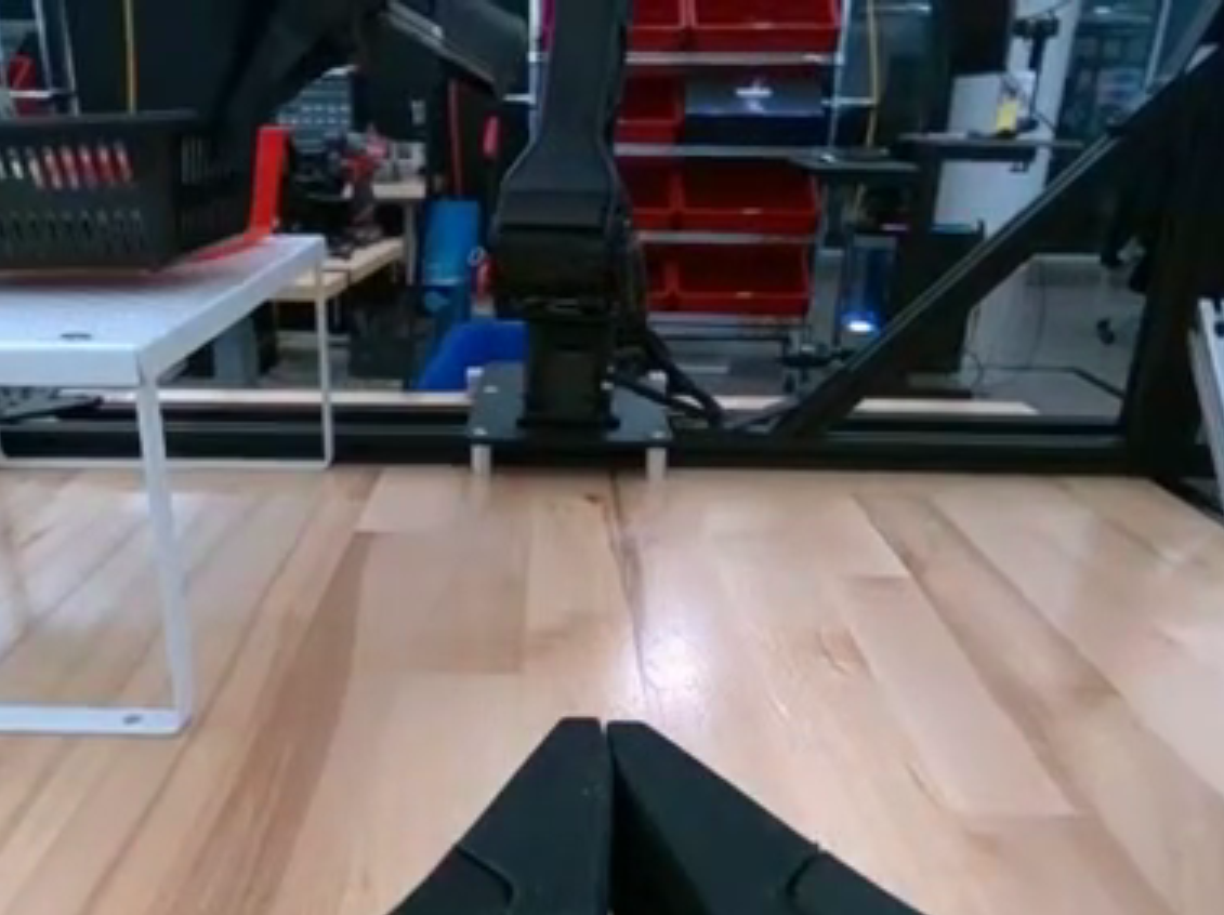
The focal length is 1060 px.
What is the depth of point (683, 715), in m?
0.387
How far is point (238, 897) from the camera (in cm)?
29.6
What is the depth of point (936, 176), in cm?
330.4
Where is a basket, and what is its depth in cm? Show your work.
Pixel: (53, 193)
Opposite edges: (22, 121), (25, 266)
Size in the image = √((25 − 22)² + (266 − 121)²) = 145 px
Real size ≈ 5.3 cm
Depth = focal length × real size ÷ size in the image = 1060 × 5.3 ÷ 145 = 38.7 cm
